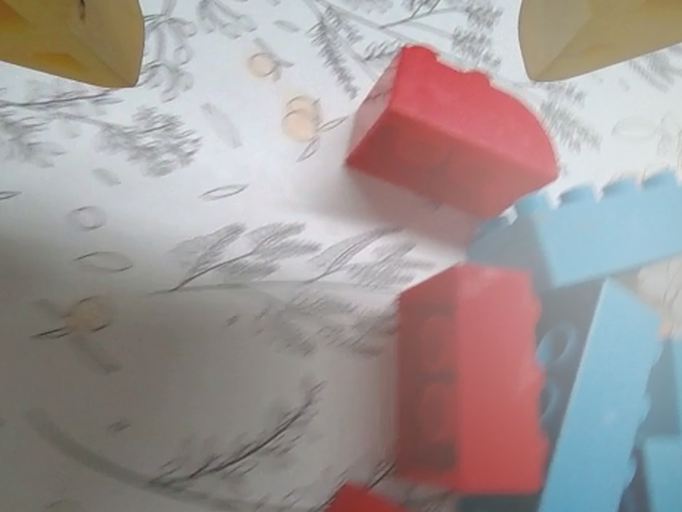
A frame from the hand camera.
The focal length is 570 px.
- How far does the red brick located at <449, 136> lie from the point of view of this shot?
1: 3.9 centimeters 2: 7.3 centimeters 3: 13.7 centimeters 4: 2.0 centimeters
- 3
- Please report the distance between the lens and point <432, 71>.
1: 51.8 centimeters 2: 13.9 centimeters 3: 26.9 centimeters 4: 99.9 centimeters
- 2
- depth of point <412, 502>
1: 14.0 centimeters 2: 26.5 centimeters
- 1
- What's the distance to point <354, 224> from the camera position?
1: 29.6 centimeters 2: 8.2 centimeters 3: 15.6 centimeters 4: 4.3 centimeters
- 3
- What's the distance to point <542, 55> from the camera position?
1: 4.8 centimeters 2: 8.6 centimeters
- 2
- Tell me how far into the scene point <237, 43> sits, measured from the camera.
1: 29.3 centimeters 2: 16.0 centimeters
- 2
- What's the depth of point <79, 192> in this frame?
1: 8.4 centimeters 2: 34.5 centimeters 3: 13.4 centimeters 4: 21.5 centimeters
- 3
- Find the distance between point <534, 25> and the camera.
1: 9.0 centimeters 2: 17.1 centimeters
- 1
